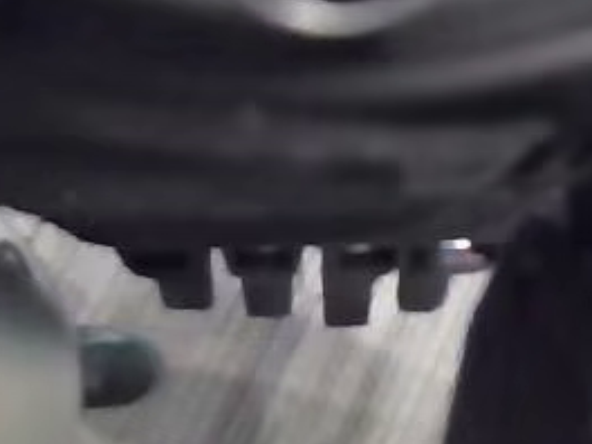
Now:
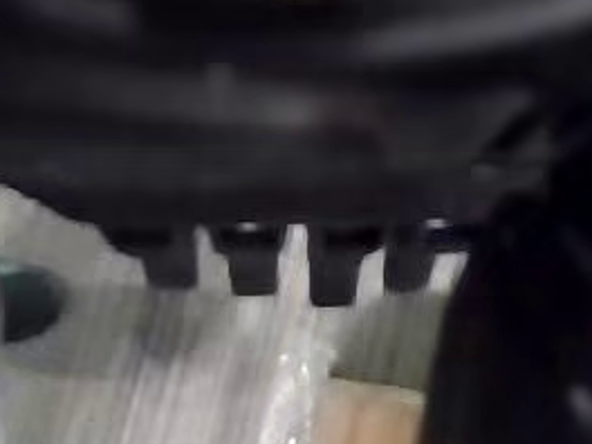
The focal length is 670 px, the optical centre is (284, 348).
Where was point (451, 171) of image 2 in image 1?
on the gripper
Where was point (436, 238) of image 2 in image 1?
on the gripper
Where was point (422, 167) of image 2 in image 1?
on the gripper
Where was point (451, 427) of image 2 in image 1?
on the gripper
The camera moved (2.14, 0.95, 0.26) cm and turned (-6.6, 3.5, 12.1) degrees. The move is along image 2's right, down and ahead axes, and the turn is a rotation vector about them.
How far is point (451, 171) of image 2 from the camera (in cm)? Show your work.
Same point in image 1: it moves with the camera, so can't triangulate
Depth ≈ 6.0 cm
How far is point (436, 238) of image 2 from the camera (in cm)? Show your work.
Same point in image 1: it moves with the camera, so can't triangulate
Depth ≈ 10.4 cm
